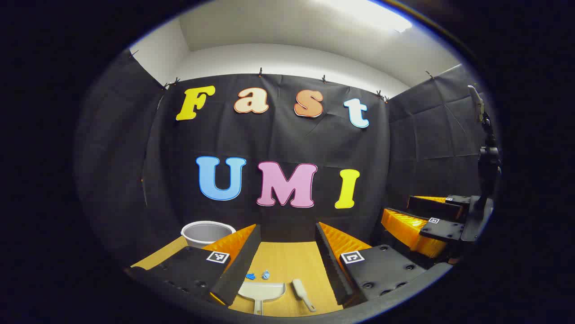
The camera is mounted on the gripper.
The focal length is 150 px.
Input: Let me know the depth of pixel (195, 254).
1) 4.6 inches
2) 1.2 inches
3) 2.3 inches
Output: 3)
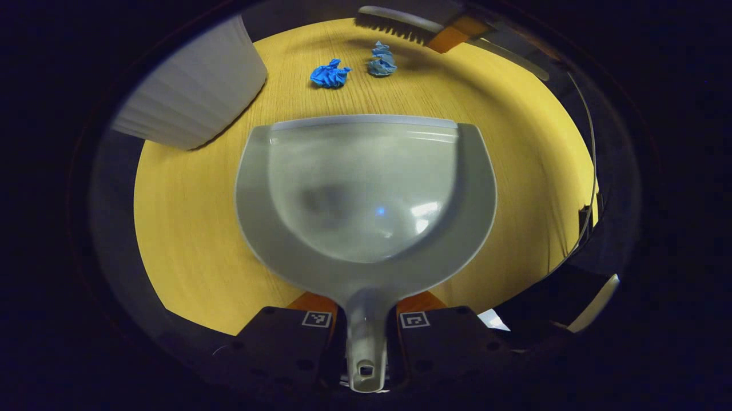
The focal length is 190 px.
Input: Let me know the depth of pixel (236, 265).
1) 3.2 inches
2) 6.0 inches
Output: 2)
